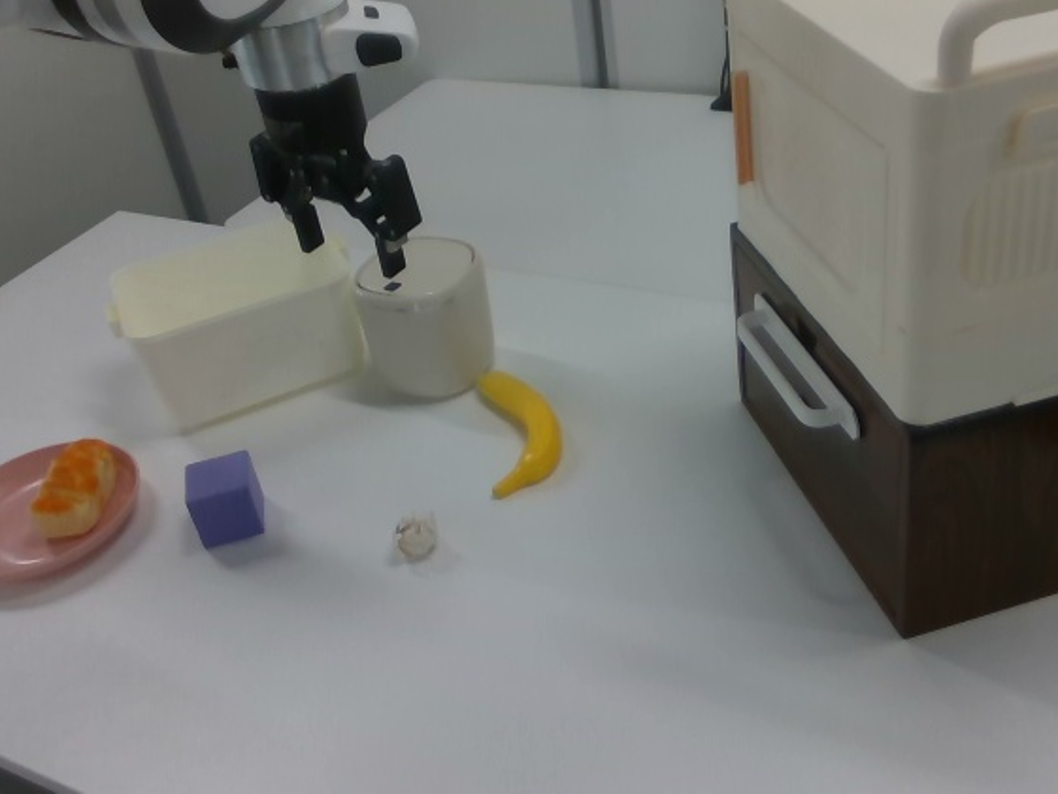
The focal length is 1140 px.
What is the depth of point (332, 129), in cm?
84.3
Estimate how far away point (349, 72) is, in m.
0.857
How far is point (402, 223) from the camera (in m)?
0.878
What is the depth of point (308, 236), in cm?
95.9
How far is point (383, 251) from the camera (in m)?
0.901
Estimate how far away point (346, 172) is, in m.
0.870
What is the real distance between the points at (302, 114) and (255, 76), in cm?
4.1
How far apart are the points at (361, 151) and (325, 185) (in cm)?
4.0
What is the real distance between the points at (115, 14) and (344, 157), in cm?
20.3
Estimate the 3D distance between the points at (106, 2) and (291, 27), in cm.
12.5
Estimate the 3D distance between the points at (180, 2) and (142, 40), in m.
0.047
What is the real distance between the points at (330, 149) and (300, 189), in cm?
6.8
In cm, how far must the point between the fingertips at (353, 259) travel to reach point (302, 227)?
5.1
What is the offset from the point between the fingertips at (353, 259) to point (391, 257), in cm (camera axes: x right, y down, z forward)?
3.8, 0.2, -4.2
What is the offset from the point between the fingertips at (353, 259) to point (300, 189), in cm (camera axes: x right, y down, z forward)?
-3.4, -5.2, -4.3
